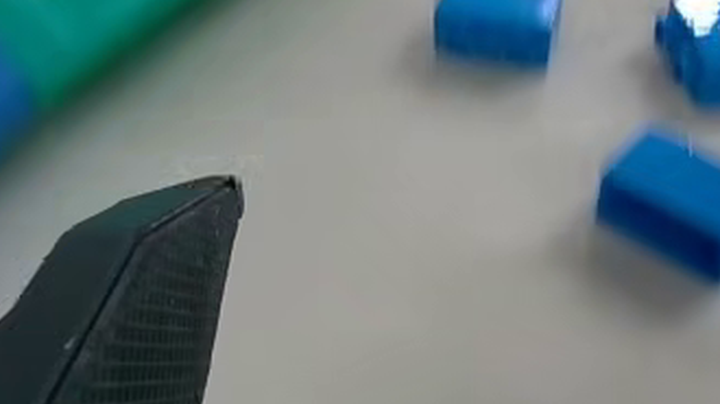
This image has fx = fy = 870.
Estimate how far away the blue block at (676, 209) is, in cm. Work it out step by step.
Actual span ~ 2.3 cm
Edges: (656, 250), (703, 156)
Apparent span = sqrt((703 - 656)**2 + (250 - 156)**2) = 105 px
Distance = focal length * actual span / apparent span = 870 * 2.3 / 105 = 19.1 cm
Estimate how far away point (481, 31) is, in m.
0.226
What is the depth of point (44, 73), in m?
0.178
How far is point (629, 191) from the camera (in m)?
0.179
